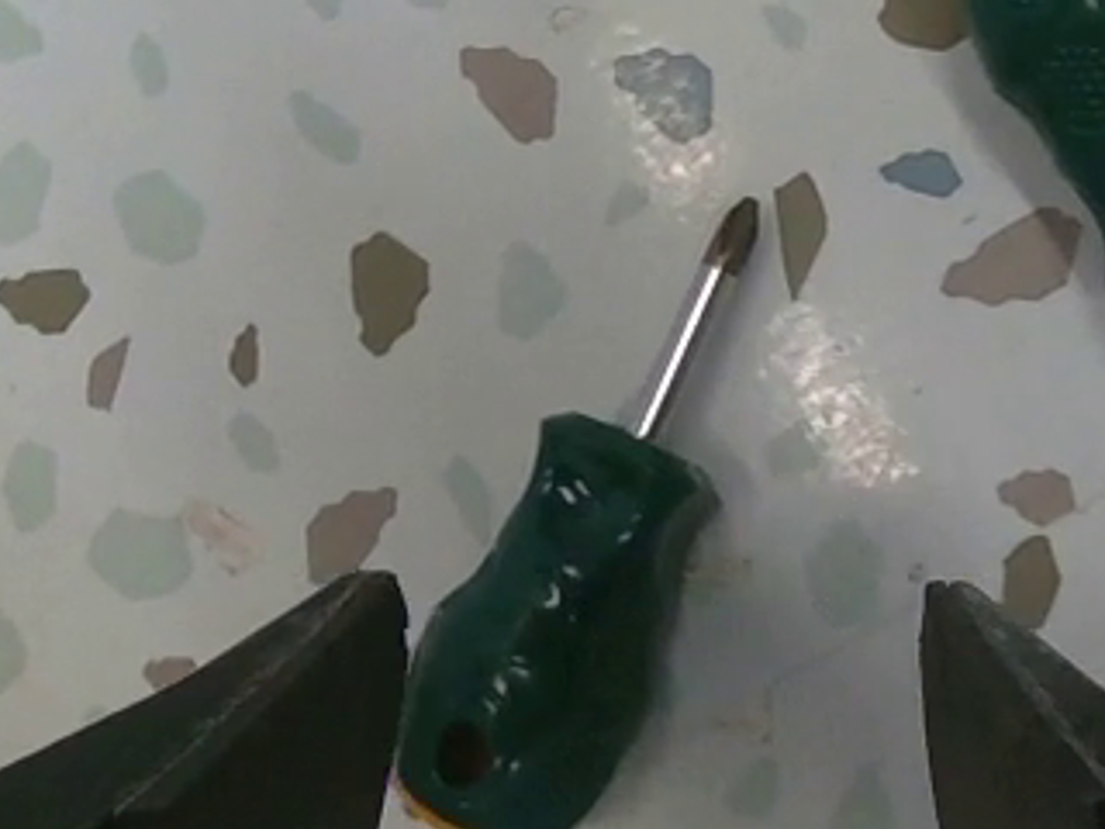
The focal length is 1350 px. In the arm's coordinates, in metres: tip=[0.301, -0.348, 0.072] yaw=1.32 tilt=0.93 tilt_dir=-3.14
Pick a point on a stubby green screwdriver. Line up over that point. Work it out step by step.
Stubby green screwdriver: at (536, 651)
Spot straight below the gripper: (794, 570)
Offset right in the picture: about -0.028 m
Offset up in the picture: about -0.008 m
Picture right, in the arm's axes = (cos(yaw), sin(yaw)) = (cos(1.32), sin(1.32)) = (0.248, 0.969)
Picture up, in the arm's axes = (-sin(yaw), cos(yaw)) = (-0.969, 0.248)
Move = offset right * picture right + offset up * picture up = -0.028 * (0.248, 0.969) + (-0.008) * (-0.969, 0.248) = (0.001, -0.029) m
Target = tip + move = (0.301, -0.348) + (0.001, -0.029) = (0.302, -0.377) m
Length of the move = sqrt(0.001^2 + (-0.029)^2) = 0.029 m
Lined up to begin with (within 0.02 m)? 0.029 >= 0.02, so no
